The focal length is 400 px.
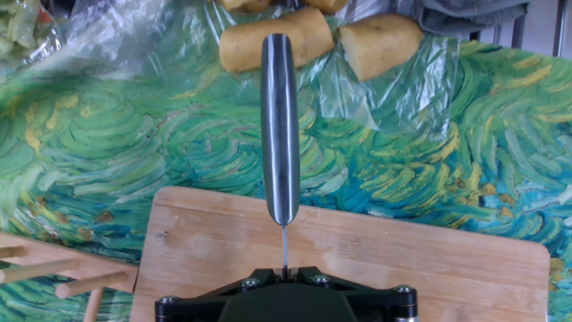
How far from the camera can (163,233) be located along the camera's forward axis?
0.343m

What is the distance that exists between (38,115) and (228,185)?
0.182 metres

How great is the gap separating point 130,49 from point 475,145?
0.322m

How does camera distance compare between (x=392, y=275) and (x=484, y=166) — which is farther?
(x=484, y=166)

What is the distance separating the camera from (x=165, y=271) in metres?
0.336

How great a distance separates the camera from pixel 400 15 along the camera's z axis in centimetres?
38.9

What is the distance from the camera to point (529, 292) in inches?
12.71

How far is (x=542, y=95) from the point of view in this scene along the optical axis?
37.6 centimetres

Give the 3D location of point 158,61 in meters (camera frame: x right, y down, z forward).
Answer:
(-0.101, -0.074, 0.388)

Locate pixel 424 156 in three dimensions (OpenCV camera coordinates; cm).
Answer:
(13.9, 1.3, 36.7)

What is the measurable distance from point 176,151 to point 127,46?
0.332 ft

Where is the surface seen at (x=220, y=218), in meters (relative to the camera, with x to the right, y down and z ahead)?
(-0.041, 0.063, 0.344)

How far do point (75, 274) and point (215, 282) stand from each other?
0.378ft

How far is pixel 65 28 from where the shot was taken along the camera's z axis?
375mm

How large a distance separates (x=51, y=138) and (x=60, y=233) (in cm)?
8.6

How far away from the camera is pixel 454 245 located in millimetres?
332

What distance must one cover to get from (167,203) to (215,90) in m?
0.113

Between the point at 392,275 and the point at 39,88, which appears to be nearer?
the point at 392,275

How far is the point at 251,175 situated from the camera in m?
0.364

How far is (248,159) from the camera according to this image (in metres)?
0.369
